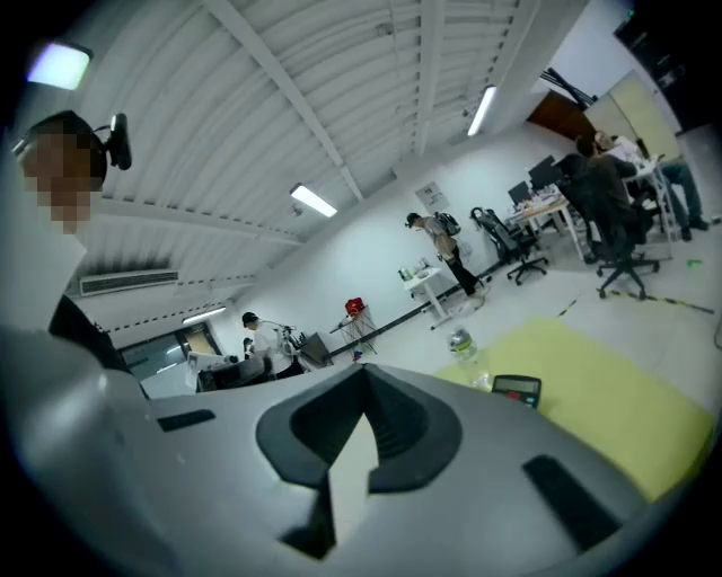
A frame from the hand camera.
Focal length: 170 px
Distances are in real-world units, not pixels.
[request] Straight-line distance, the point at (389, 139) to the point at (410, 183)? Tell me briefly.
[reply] I get 3.9 ft.
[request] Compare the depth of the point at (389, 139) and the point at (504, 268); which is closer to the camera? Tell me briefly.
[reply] It's the point at (389, 139).
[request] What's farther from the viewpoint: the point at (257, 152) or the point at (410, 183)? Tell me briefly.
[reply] The point at (410, 183) is more distant.
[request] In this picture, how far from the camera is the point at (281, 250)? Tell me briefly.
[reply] I'd estimate 15.2 ft.
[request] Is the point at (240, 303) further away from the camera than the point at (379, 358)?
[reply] yes
